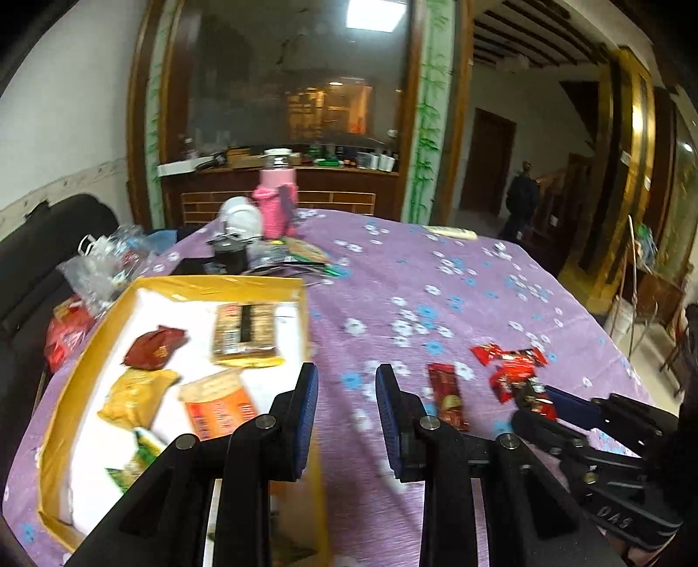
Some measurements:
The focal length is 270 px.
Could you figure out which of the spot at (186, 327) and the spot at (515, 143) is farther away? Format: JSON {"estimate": "spot at (515, 143)"}
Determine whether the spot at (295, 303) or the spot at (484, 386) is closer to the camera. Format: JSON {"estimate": "spot at (484, 386)"}
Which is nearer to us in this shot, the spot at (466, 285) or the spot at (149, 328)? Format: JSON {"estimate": "spot at (149, 328)"}
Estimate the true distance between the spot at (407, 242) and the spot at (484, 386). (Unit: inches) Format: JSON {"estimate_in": 15.2}
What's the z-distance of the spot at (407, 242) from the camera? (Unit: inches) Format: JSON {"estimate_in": 22.4}
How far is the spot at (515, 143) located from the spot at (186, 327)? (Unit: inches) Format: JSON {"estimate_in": 212.2}
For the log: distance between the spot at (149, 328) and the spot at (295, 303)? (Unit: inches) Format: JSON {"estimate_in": 7.5}
